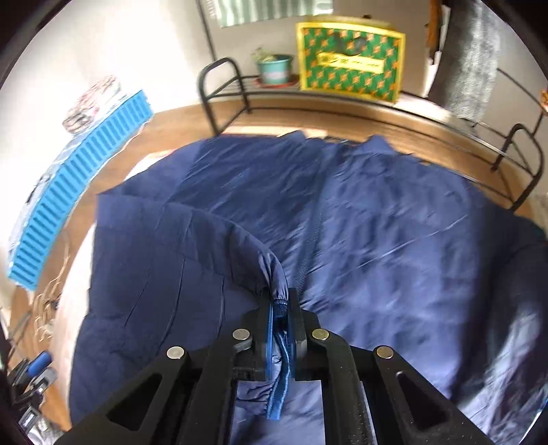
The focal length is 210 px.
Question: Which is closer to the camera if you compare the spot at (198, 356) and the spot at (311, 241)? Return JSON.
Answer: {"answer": "spot at (198, 356)"}

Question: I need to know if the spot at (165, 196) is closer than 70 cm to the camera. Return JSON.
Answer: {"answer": true}

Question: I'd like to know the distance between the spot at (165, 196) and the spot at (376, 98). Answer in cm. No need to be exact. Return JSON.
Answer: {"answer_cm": 69}

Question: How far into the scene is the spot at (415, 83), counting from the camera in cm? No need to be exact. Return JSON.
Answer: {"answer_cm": 65}

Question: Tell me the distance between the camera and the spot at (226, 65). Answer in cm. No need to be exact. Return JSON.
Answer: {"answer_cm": 98}

